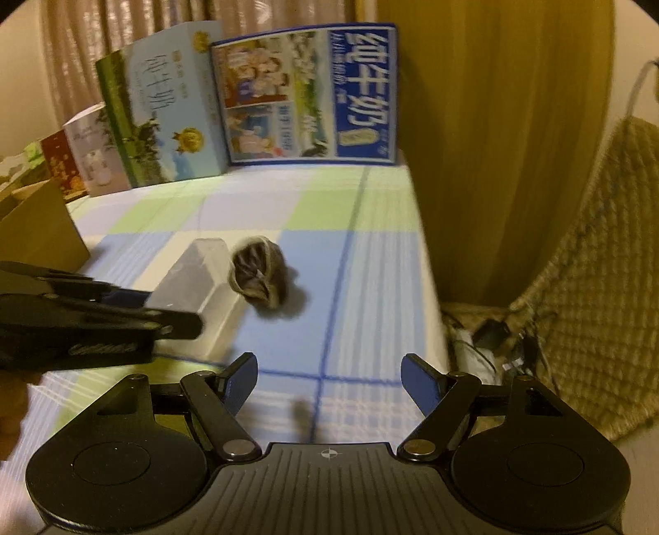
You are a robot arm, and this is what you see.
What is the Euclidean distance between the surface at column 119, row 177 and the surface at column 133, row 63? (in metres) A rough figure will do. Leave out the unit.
0.23
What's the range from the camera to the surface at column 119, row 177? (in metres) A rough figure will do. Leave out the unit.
0.47
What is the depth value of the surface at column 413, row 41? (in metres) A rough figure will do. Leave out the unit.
0.37
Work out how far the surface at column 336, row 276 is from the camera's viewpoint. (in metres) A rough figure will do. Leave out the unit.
0.27
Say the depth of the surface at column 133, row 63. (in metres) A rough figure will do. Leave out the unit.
0.31
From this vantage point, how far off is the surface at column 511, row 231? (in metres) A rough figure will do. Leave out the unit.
0.61
